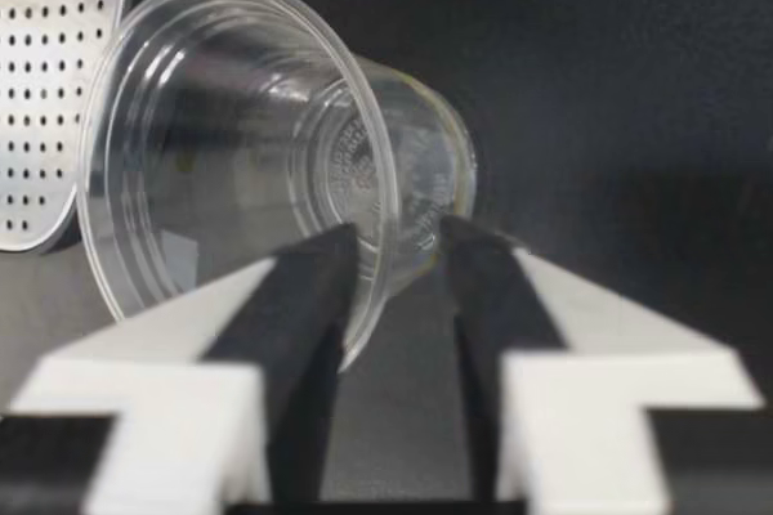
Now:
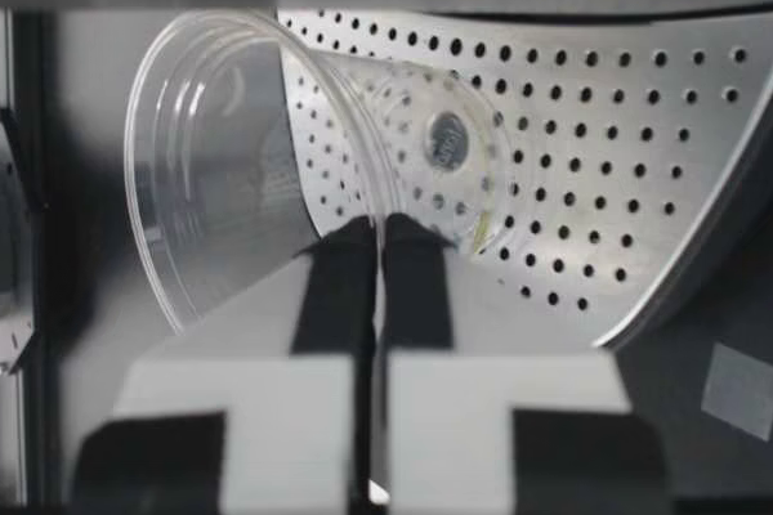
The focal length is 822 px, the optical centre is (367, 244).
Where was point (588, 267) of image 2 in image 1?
[45, 171]
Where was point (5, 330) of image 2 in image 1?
out of view
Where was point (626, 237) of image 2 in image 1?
[63, 145]
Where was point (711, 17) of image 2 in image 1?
out of view
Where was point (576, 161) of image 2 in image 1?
[31, 91]
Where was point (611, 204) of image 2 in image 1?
[49, 120]
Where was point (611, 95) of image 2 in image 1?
[41, 39]
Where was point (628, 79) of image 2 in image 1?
[48, 26]
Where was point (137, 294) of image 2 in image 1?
out of view
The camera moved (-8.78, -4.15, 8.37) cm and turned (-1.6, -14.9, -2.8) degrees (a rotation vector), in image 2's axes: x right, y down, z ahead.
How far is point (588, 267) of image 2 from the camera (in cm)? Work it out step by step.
In image 1: (45, 171)
Lens distortion: small
Corrected for the turn = (45, 171) rotated by (1.6, 14.9, 2.8) degrees = (277, 143)
Parallax in x = 277 - 588 = -311 px
Pixels from centre = 277 - 367 = -90 px
Depth = (focal length * move right - pixels from centre * move ahead) / parallax = (822 * (-8.78) - (-90) * 8.37) / (-311) = (-7217.16 - (-753.3)) / (-311) = -6463.86 / (-311) = 20.8 cm
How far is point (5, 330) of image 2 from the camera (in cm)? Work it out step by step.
In image 1: out of view, so can't triangulate
Depth ~ 59.2 cm
